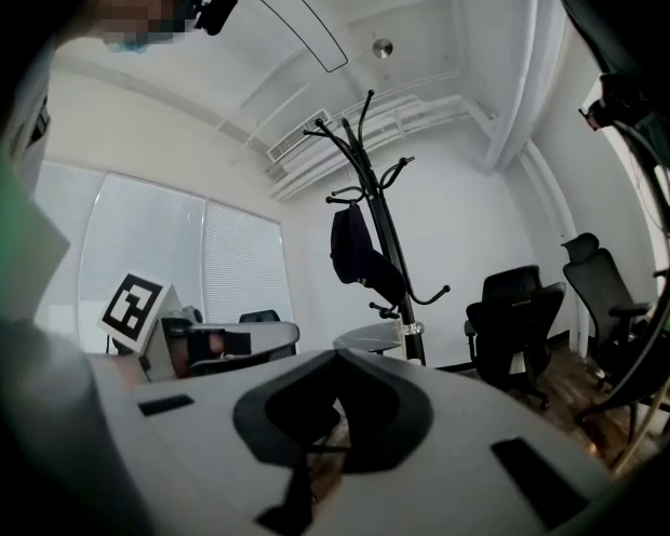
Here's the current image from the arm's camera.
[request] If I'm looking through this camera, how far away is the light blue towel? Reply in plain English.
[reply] This image doesn't seem to have a light blue towel in it.
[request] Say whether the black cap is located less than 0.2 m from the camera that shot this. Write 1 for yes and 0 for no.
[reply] 0
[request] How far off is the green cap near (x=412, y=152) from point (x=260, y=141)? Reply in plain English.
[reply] I can't tell, because I don't see any green cap.
